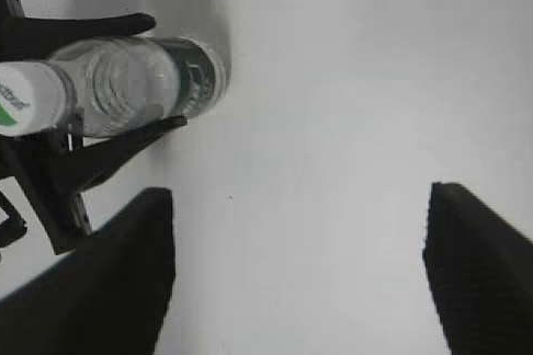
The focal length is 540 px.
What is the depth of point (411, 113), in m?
0.357
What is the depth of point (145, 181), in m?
0.415
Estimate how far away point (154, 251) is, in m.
0.105
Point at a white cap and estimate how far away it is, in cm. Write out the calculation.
Pixel: (22, 94)
Edges: (19, 61), (25, 134)
Size in pixels = sqrt((25 - 19)^2 + (134 - 61)^2) = 73 px
Real size ≈ 3.1 cm
Distance = focal length * real size / size in pixels = 540 * 3.1 / 73 = 22.9 cm
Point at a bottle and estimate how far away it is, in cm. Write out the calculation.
Pixel: (102, 88)
Edges: (92, 40), (111, 135)
Size in pixels = sqrt((111 - 92)^2 + (135 - 40)^2) = 97 px
Real size ≈ 5.0 cm
Distance = focal length * real size / size in pixels = 540 * 5.0 / 97 = 27.8 cm
